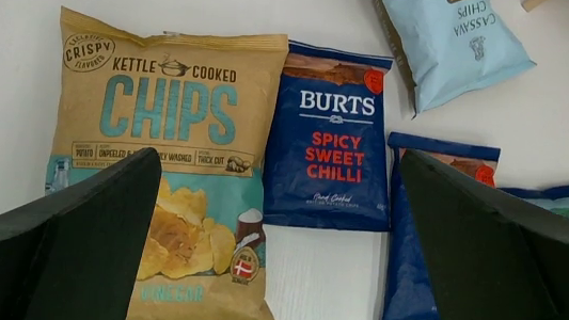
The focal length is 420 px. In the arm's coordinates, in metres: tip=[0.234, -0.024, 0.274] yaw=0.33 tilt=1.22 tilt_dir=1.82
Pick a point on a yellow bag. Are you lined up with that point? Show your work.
Yellow bag: at (171, 157)
Going straight down, the gripper lands at: (230, 214)
Gap right in the picture ≈ -0.050 m
Gap up in the picture ≈ 0.042 m
Picture right, in the arm's axes = (cos(yaw), sin(yaw)) = (cos(0.33), sin(0.33)) = (0.946, 0.324)
Picture up, in the arm's axes = (-sin(yaw), cos(yaw)) = (-0.324, 0.946)
Move = gap right × picture right + gap up × picture up = -0.050 × (0.946, 0.324) + 0.042 × (-0.324, 0.946) = (-0.061, 0.024) m
New position = tip + move = (0.234, -0.024) + (-0.061, 0.024) = (0.173, 0.000) m
Distance to move = √((-0.061)² + 0.024²) = 0.066 m
Lined up (within 0.02 m)? 0.066 ≥ 0.02, so no
